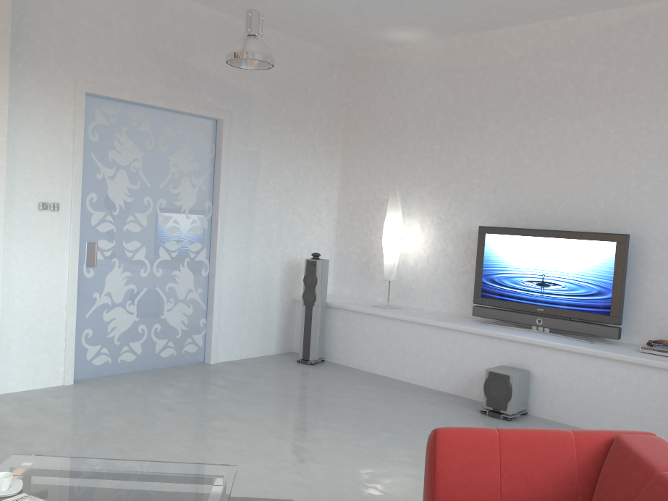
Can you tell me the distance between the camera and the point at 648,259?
17.7ft

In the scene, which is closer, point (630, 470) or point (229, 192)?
point (630, 470)

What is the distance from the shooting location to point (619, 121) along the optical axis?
219 inches

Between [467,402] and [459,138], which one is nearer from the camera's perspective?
[467,402]

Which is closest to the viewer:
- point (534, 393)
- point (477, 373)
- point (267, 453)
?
point (267, 453)

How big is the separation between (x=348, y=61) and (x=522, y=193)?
9.16 ft

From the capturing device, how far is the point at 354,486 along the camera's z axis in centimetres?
371

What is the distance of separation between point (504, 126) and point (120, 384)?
430 centimetres

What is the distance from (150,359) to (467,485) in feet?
13.8

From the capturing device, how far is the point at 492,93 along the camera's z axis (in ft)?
20.9

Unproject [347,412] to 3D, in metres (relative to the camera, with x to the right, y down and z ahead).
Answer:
(0.11, 1.30, 5.15)

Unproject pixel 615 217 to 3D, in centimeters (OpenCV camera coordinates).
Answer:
(242, -28, 558)

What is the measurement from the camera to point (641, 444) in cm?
249

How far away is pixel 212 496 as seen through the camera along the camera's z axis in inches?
109

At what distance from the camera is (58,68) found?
516 centimetres

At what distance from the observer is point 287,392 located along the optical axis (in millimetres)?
5618

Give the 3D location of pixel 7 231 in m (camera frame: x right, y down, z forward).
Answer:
(-2.54, -0.15, 4.96)

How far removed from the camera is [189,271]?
20.9ft

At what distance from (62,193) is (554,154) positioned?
434 centimetres

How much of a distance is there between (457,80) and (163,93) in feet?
9.66

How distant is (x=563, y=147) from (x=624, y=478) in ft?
13.3

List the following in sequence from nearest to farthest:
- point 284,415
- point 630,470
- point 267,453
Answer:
point 630,470, point 267,453, point 284,415

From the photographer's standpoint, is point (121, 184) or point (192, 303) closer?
point (121, 184)
